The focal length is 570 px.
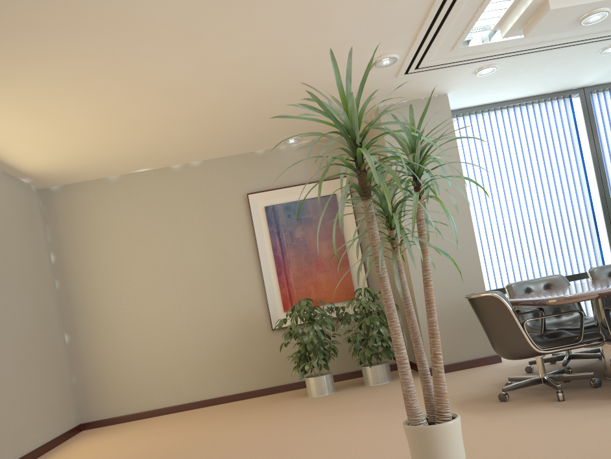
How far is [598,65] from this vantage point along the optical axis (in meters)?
6.65

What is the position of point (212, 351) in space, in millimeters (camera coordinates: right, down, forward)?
(-1159, 1514, 6991)

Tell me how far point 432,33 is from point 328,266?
3127 mm

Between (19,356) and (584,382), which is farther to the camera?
(19,356)

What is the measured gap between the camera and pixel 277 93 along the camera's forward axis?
18.5 feet

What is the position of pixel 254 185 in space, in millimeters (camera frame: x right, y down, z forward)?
(-643, -549, 7310)

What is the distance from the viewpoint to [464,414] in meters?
4.12

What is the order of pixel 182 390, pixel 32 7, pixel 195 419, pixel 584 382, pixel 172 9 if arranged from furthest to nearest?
pixel 182 390 → pixel 195 419 → pixel 584 382 → pixel 172 9 → pixel 32 7

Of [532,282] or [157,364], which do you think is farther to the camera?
[157,364]

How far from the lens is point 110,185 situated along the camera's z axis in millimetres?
7232

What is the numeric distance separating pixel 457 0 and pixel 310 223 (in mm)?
3372

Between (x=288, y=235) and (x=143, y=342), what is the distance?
225 centimetres

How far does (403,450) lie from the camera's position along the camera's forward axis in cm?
346

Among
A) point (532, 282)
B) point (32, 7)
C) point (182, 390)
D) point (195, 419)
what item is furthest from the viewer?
point (182, 390)

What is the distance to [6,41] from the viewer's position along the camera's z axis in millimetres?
3844

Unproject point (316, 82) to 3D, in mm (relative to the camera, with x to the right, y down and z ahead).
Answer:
(99, -1363, 5549)

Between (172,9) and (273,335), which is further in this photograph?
(273,335)

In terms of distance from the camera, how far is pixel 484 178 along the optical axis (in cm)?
727

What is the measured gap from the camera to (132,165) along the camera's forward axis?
274 inches

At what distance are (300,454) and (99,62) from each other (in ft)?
10.5

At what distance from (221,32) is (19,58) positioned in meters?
1.40

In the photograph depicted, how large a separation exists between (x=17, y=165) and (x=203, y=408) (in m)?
3.46

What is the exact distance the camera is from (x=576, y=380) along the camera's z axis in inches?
181
